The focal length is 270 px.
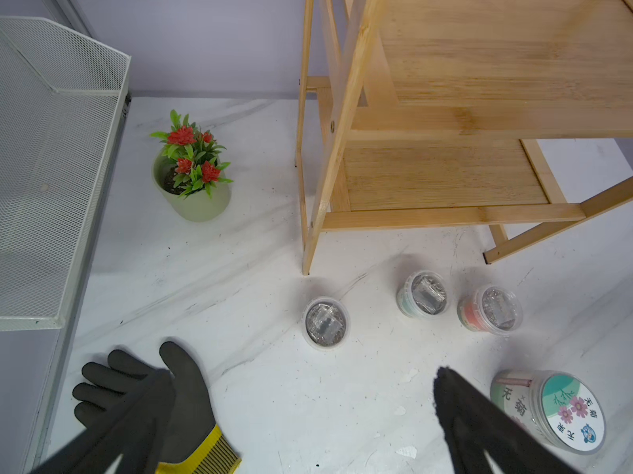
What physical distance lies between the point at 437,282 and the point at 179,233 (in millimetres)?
433

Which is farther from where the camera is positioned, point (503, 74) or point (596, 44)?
point (596, 44)

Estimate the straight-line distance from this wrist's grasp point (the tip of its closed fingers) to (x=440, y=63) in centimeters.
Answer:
22.8

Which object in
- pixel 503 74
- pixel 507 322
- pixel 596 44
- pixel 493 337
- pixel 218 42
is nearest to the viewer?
pixel 503 74

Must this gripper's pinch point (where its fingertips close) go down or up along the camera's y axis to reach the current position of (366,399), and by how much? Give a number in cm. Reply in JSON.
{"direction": "down", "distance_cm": 17.6}

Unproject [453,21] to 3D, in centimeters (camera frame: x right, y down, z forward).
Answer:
(11.6, -17.1, 22.8)

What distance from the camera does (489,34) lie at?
0.23 m

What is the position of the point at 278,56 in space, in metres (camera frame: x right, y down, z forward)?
(-0.080, -0.350, 0.545)

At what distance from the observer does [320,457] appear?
1.207 ft

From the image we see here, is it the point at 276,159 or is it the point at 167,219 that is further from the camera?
the point at 276,159

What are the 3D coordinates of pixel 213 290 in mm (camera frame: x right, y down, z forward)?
(-170, 81, 433)

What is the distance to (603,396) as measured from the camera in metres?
0.44

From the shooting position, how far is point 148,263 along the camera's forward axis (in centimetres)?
43.7

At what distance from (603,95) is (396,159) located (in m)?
0.18

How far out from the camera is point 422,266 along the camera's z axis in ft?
1.60

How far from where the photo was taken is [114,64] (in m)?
0.35

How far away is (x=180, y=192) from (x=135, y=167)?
0.17 m

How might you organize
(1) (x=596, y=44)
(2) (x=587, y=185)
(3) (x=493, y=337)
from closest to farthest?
(1) (x=596, y=44) → (3) (x=493, y=337) → (2) (x=587, y=185)

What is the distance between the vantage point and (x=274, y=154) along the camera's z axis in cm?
54.3

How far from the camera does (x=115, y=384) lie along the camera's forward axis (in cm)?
35.5

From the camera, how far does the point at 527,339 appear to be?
1.511ft

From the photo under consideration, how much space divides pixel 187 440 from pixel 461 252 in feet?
1.70

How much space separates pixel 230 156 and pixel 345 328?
37.9cm

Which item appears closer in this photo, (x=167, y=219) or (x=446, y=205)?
(x=446, y=205)

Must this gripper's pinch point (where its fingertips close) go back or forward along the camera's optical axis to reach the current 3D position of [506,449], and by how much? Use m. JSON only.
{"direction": "back", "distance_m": 0.028}

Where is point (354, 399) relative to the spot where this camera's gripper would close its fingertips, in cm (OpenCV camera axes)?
(5.8, 17.5, 30.3)

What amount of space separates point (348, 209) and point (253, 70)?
43.5 cm
